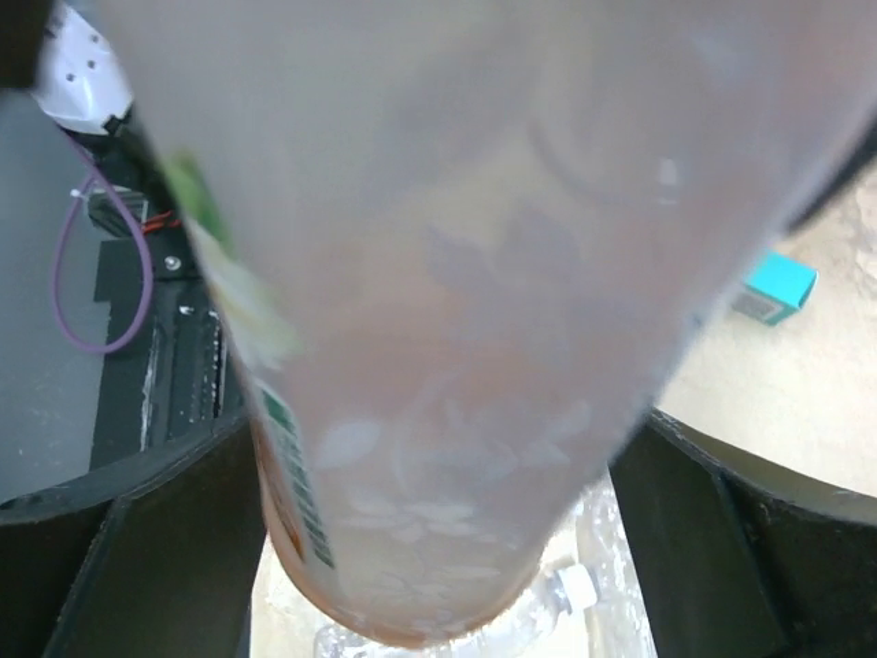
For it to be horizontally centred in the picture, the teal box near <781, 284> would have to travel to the left.
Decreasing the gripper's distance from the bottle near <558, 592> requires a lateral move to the right.
